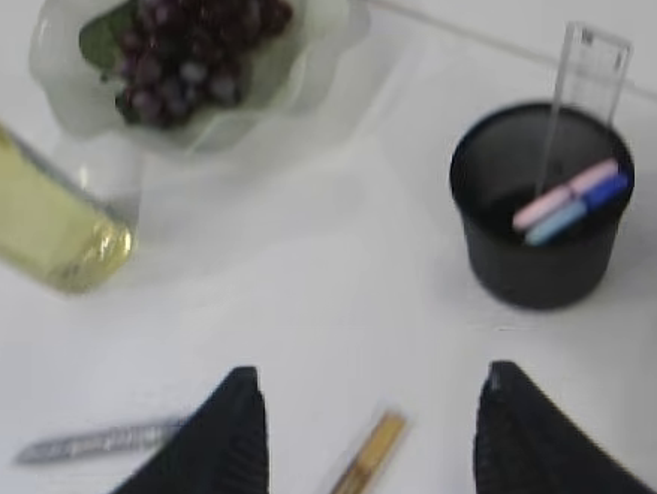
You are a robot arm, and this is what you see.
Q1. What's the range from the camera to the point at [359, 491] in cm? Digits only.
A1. 38.9

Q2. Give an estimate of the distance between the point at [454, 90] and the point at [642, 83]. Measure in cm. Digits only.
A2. 11.8

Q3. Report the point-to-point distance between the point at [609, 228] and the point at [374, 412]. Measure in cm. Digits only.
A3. 16.8

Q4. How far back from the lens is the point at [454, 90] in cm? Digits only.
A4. 48.1

